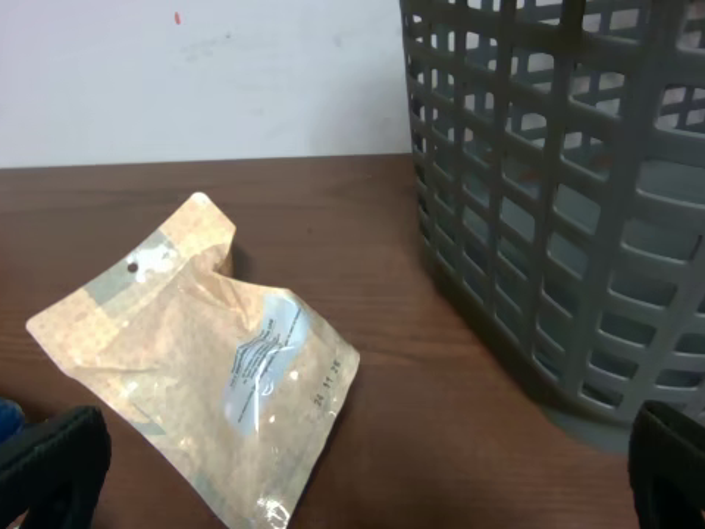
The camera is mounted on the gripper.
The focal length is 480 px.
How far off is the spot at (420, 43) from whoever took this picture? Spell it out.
twenty-five centimetres
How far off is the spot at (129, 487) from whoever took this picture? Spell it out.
twenty-five centimetres
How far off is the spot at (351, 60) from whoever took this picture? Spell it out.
fifty-four centimetres
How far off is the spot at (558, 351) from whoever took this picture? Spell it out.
twenty-four centimetres
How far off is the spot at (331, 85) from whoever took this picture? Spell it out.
fifty-six centimetres
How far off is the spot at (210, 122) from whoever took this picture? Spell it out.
fifty-eight centimetres
